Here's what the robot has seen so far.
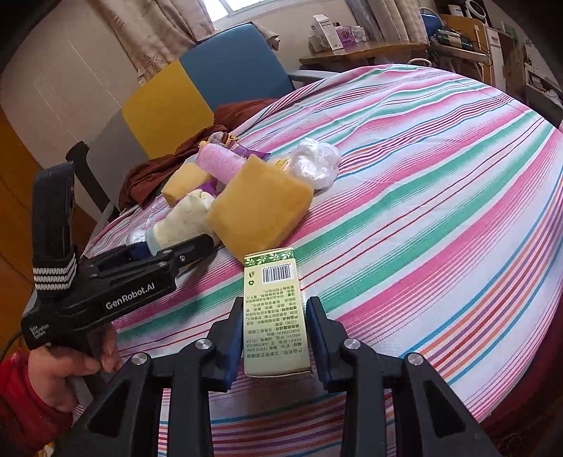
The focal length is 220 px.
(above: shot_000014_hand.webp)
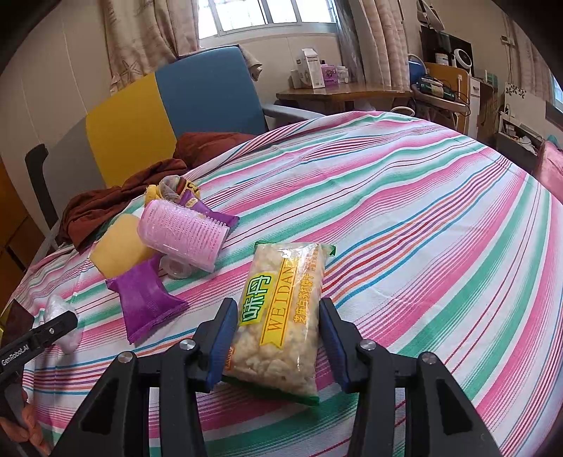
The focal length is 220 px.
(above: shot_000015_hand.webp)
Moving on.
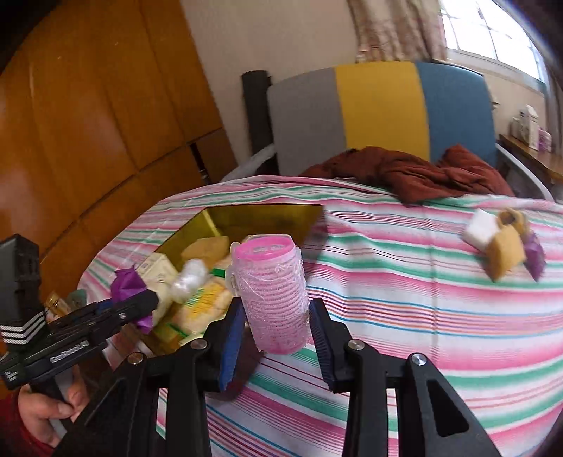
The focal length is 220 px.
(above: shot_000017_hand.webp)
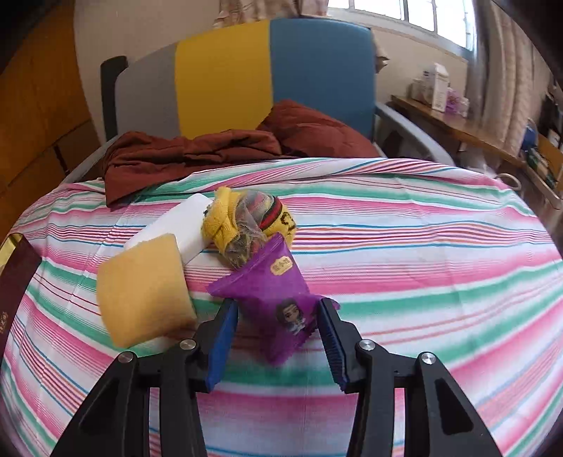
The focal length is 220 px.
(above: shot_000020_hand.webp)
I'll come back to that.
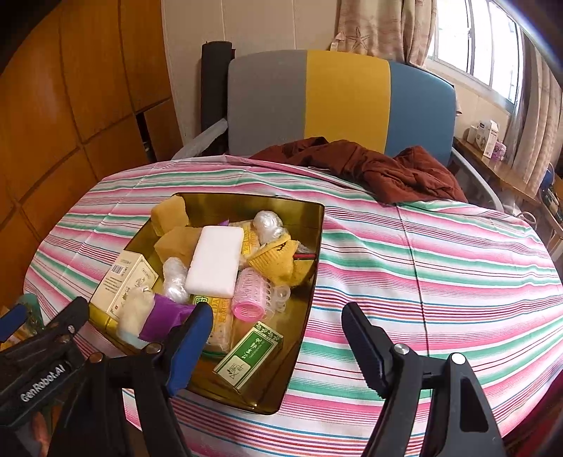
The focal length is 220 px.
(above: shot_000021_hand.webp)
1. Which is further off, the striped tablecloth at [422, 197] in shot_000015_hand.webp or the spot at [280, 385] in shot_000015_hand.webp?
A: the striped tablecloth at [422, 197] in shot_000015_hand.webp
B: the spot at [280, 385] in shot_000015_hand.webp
A
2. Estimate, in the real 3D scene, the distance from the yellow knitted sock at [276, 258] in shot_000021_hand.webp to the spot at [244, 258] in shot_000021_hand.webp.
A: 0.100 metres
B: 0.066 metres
B
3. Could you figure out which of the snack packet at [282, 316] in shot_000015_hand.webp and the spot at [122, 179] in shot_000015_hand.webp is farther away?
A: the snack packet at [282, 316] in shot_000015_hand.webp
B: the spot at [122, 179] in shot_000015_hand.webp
B
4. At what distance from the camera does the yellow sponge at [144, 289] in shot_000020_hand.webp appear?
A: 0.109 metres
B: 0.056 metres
A
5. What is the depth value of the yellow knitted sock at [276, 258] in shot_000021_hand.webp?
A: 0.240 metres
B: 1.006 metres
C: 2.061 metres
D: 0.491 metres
A
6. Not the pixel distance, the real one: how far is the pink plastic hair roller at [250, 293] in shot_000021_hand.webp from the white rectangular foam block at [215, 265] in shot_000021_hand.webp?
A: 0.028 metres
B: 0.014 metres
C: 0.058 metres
C
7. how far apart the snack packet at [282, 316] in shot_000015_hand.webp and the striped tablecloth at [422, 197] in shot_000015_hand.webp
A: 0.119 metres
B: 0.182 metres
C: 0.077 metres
B
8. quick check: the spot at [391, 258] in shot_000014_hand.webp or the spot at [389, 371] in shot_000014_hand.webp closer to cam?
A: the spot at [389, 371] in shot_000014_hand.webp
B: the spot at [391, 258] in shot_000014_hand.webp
A
